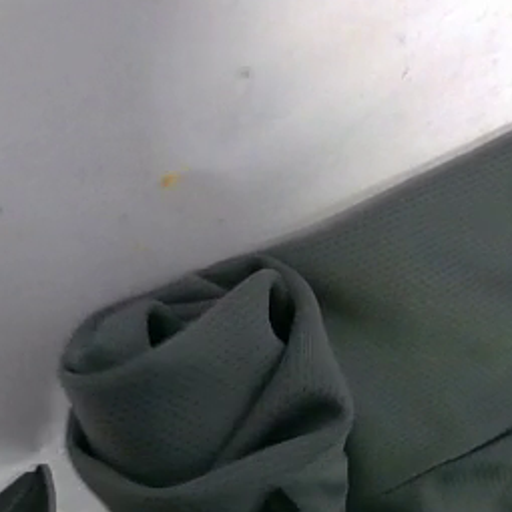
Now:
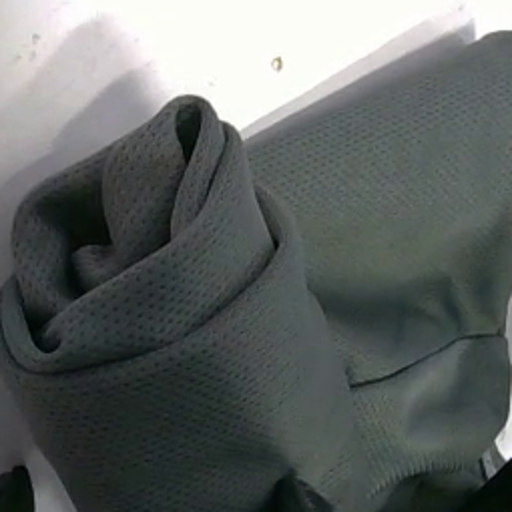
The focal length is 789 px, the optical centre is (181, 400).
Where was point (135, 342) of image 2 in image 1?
moved
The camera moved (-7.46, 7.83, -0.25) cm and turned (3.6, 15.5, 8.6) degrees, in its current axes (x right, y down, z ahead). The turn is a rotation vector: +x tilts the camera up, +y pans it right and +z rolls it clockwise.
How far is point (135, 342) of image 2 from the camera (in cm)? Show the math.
In image 1: it moved, so can't triangulate
Depth ≈ 11.9 cm
